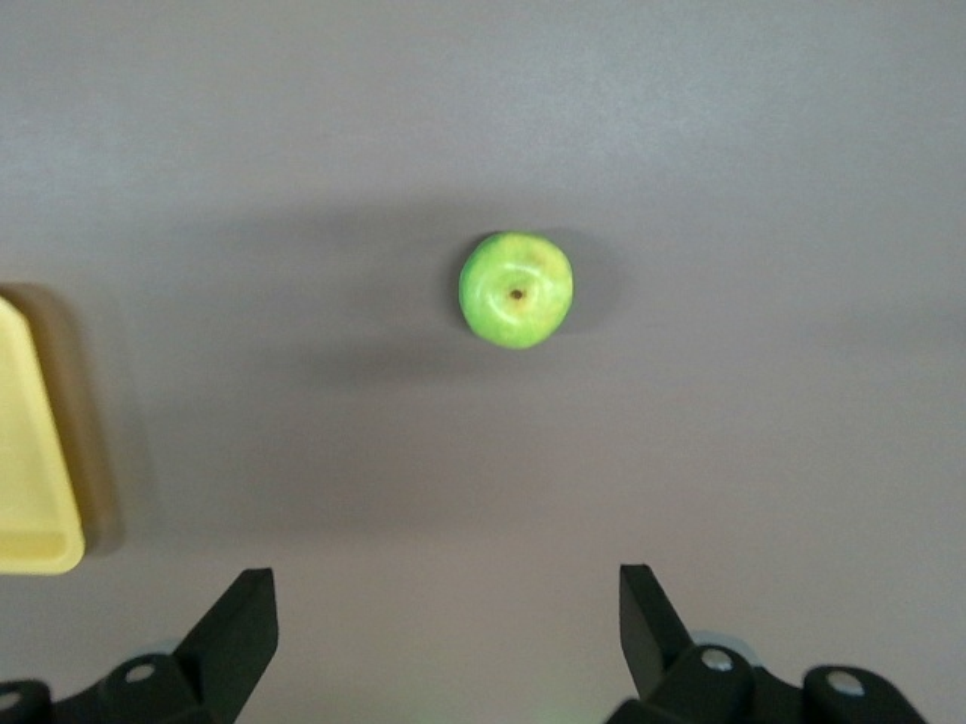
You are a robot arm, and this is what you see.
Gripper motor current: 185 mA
(1) Distance between end-effector fingertips and the apple at (516, 287)?
Solution: 25.3 cm
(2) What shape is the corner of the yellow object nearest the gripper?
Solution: The corner is rounded.
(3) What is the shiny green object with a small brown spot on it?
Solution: It looks like a green apple.
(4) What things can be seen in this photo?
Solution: A green apple, part of a yellow tray, black gripper fingers, a grey surface
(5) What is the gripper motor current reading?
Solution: 185 mA
